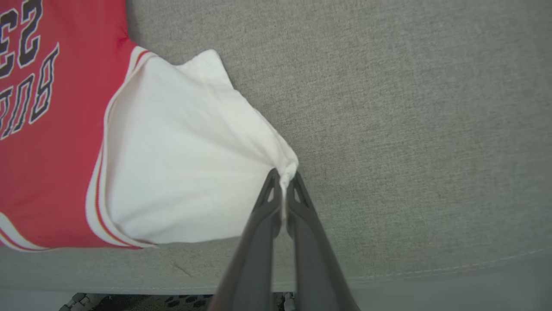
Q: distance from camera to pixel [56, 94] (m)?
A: 0.171 m
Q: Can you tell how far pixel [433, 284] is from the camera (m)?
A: 0.137 m
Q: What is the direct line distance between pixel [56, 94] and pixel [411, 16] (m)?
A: 0.279 m
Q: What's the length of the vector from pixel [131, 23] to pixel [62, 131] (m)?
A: 0.105 m
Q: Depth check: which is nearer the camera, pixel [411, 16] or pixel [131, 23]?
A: Pixel [411, 16]
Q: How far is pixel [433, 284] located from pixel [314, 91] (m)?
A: 0.152 m
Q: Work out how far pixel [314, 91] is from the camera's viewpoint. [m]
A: 0.142 m
